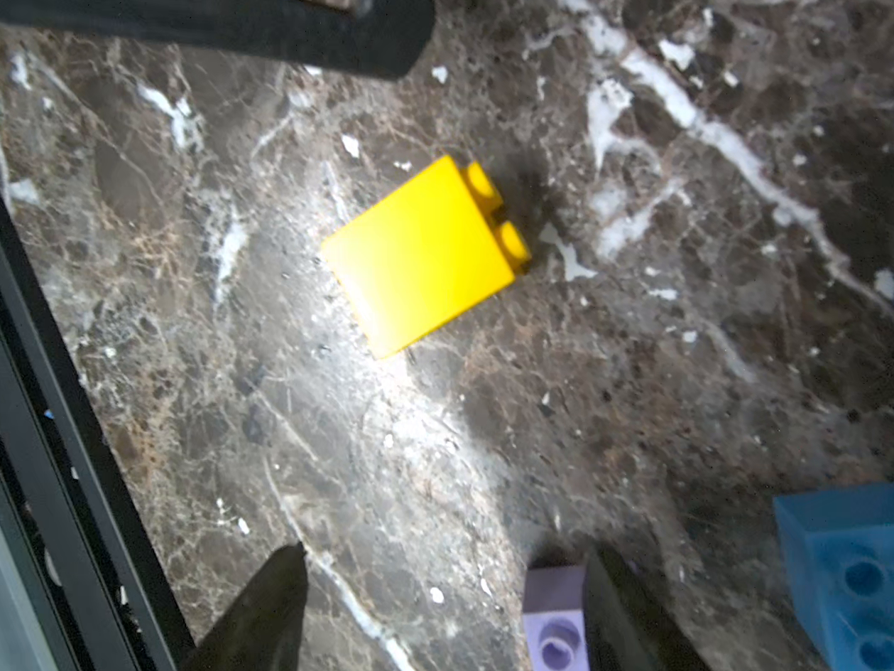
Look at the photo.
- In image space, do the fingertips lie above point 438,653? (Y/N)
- Y
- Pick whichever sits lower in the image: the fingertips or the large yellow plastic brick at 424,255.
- the fingertips
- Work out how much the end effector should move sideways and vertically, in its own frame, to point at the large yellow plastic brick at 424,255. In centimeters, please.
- 0.3 cm to the left, 4.5 cm up
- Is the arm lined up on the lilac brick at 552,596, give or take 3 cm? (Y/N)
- N
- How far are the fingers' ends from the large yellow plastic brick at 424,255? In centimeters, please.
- 6.3 cm
